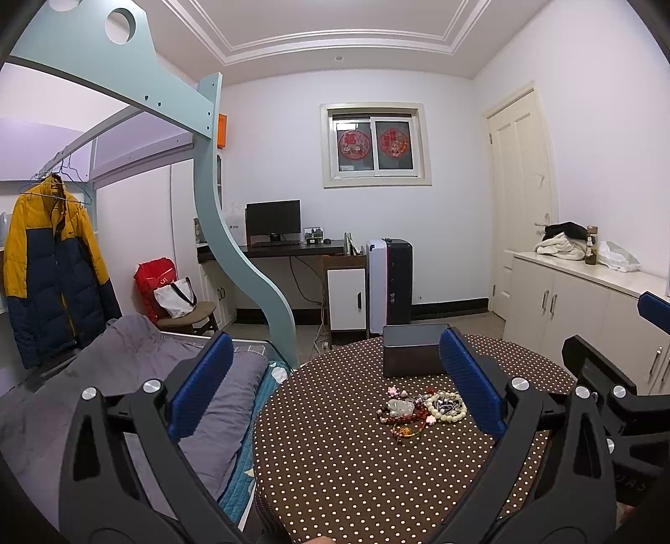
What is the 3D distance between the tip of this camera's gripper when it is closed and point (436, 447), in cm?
27.5

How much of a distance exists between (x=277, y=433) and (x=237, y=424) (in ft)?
1.20

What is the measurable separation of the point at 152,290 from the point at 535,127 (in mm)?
2934

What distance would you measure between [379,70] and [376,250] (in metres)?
1.90

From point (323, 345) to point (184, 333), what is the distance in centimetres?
103.6

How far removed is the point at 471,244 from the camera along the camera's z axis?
7.649 feet

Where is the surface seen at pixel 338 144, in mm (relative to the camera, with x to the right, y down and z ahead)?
(22, -1117, 2352)

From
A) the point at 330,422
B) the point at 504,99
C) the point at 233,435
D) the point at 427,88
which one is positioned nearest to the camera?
the point at 330,422

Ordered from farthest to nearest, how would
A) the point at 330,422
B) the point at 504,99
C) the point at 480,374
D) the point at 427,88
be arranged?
the point at 427,88 → the point at 504,99 → the point at 330,422 → the point at 480,374

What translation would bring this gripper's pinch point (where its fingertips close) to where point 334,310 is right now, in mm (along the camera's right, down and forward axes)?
(-14, 338, 1712)

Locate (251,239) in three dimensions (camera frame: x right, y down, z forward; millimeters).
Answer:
(-791, -178, 2338)

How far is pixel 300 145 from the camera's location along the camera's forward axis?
2272 mm

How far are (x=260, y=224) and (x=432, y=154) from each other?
175.4 cm

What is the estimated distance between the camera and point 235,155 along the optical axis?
7.481 ft

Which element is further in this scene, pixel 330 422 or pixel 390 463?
pixel 330 422

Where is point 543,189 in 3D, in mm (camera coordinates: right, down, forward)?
(1524, -511, 1398)

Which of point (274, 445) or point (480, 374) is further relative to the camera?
point (274, 445)

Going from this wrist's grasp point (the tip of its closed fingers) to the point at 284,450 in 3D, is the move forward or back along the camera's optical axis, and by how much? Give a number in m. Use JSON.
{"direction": "forward", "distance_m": 0.136}

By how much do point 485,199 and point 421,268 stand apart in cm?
98.2

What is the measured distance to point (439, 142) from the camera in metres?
2.21

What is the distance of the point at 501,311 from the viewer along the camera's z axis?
6.951 ft

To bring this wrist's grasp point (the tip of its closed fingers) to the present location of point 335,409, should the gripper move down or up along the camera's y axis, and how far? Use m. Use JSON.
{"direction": "down", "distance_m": 0.202}

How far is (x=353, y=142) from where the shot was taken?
234.3 cm

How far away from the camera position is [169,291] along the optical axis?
1.44m

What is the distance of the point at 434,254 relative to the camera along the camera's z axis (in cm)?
237.2

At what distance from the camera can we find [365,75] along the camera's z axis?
2132 millimetres

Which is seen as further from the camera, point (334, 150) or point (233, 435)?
point (334, 150)
